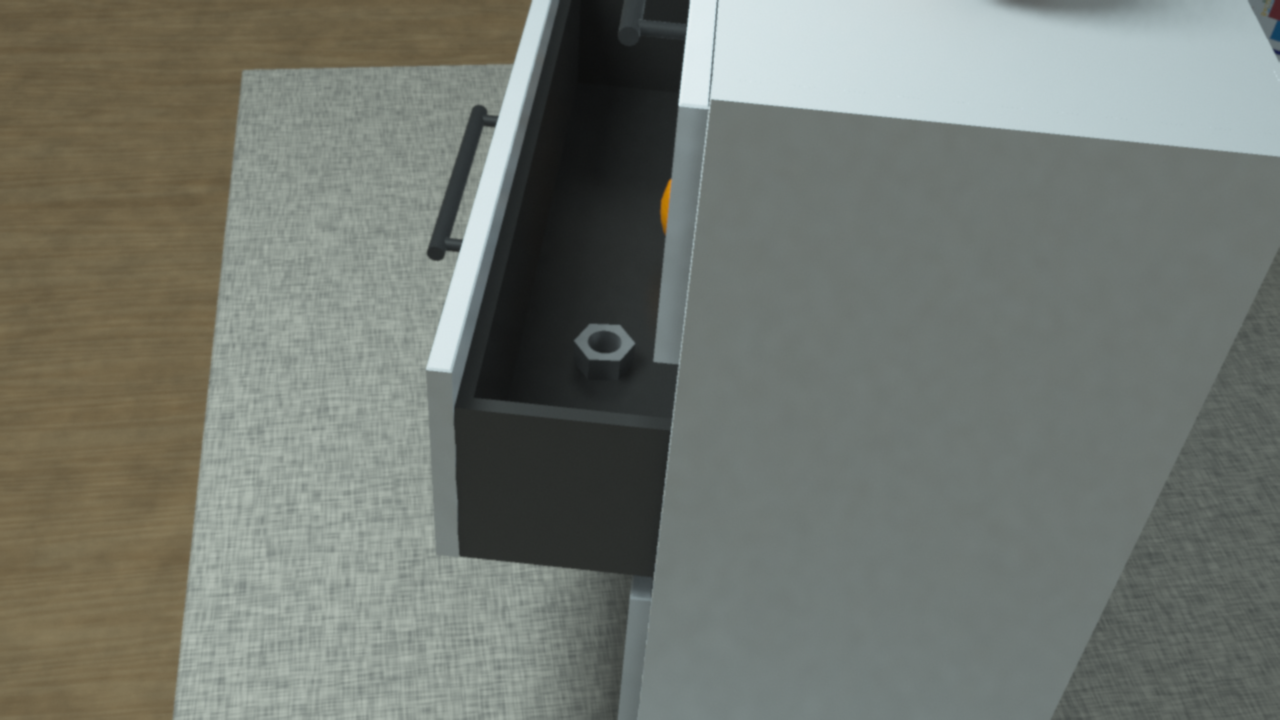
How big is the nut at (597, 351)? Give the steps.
Physical size ≈ 3.5 cm
Opposite edges: (574, 351), (633, 353)
Apparent size = √((633 − 574)² + (353 − 351)²) = 59 px
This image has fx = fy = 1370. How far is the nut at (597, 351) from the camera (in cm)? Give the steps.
Distance = focal length × physical size ÷ apparent size = 1370 × 3.5 ÷ 59 = 81.3 cm
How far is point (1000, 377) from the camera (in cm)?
57.9
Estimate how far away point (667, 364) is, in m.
0.845
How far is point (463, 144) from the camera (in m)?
0.879
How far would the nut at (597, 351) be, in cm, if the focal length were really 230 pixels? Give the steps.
Distance = focal length × physical size ÷ apparent size = 230 × 3.5 ÷ 59 = 13.6 cm
